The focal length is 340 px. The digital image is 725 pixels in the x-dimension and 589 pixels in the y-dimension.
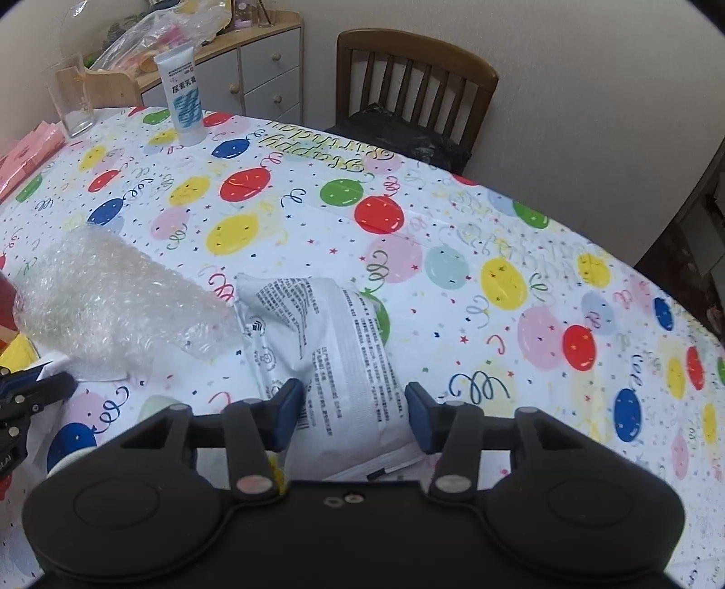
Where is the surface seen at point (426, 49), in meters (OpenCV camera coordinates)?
(0.177, -0.652, 0.647)

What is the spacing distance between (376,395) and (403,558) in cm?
8.7

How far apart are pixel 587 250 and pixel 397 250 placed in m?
0.204

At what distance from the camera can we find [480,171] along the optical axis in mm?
917

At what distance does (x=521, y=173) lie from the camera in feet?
2.827

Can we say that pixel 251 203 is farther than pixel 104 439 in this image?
Yes

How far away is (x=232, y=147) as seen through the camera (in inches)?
12.35

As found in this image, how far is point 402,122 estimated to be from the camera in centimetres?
81.2

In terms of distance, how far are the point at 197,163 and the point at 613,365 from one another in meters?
0.425

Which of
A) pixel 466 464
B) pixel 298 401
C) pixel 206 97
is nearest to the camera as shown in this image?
pixel 466 464

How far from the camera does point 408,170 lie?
308 millimetres

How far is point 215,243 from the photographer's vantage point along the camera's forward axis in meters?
0.240

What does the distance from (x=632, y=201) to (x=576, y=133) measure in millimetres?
293

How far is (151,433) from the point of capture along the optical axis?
71 mm

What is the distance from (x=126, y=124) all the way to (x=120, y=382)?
0.409 m

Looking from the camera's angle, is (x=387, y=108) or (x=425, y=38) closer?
(x=425, y=38)

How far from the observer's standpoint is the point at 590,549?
0.110 feet

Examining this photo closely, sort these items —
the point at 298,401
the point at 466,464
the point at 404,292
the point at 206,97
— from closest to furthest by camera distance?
the point at 466,464
the point at 298,401
the point at 404,292
the point at 206,97

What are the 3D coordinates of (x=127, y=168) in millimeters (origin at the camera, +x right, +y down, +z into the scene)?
(-258, -159, 293)

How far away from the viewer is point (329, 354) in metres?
0.131

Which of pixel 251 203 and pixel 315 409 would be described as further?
pixel 251 203

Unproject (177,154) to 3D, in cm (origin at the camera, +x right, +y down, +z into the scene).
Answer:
(-19.6, -17.0, 30.6)

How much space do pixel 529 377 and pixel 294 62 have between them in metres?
0.997
